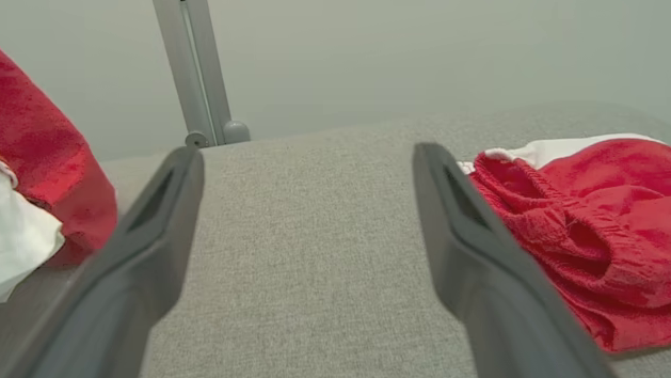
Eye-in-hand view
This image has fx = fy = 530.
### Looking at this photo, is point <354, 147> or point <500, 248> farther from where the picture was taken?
point <354, 147>

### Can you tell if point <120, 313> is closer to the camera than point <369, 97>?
Yep

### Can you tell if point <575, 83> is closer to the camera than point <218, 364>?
Nope

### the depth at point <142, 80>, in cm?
64.4

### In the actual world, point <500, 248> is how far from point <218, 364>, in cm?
22.0

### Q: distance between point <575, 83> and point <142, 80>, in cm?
57.6

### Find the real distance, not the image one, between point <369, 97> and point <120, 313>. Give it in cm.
64.2

